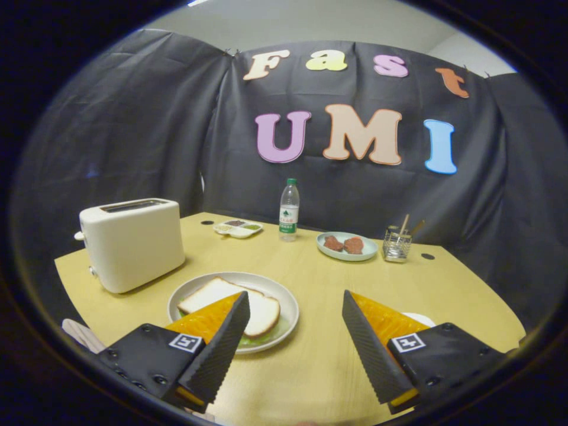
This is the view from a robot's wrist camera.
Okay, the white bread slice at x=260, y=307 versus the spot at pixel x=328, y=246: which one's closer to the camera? white bread slice at x=260, y=307
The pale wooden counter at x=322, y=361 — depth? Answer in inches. 7.3
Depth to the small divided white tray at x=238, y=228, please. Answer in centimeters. 72.7
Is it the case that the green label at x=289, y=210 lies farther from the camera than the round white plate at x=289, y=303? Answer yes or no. yes
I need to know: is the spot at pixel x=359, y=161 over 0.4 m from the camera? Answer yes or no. yes
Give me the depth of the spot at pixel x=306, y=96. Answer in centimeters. 88.4
